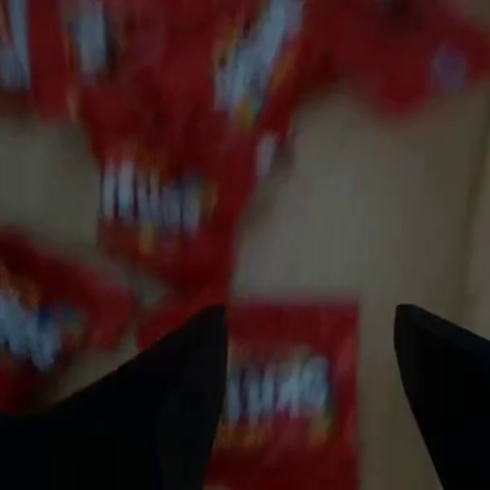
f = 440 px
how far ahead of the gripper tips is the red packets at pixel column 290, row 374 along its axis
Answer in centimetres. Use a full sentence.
Moving straight along its axis, the tool tip reaches the level of the red packets at pixel column 290, row 374 after 2.7 cm.
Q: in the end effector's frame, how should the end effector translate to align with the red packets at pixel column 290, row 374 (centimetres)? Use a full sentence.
The alignment correction needed for the red packets at pixel column 290, row 374 in the end effector's frame is 0.5 cm left and 3.5 cm down.
